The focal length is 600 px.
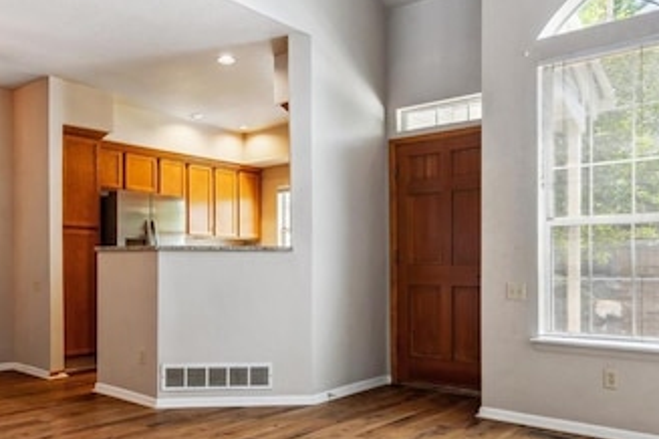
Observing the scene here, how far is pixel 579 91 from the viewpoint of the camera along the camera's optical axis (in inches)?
157

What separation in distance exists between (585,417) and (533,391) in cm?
34

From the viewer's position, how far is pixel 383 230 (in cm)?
540

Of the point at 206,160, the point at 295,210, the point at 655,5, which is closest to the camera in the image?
the point at 655,5

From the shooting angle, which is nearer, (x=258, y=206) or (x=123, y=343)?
(x=123, y=343)

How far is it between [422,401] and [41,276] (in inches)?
147

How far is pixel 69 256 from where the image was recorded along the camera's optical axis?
5.77m

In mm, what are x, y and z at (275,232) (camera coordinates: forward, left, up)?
(8391, 789, -208)

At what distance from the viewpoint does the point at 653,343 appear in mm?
3604

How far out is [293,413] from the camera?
4.12m

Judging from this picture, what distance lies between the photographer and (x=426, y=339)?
5.19 metres

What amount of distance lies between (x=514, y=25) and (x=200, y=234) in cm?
470

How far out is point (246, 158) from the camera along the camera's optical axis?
8.31 m

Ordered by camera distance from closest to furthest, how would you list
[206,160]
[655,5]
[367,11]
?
[655,5]
[367,11]
[206,160]

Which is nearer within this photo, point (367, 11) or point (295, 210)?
point (295, 210)

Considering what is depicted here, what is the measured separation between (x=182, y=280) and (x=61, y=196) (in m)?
2.09

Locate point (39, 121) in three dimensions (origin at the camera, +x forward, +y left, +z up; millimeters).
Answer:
(5665, 2801, 925)

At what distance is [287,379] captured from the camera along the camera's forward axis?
14.6 ft

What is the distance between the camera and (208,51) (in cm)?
499

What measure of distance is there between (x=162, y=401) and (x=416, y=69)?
3.51 metres

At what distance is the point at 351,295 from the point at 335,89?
1.66 m

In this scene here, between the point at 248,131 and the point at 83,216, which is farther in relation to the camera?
the point at 248,131

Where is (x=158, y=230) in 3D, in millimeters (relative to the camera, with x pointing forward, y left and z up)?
(6549, 1923, -138)
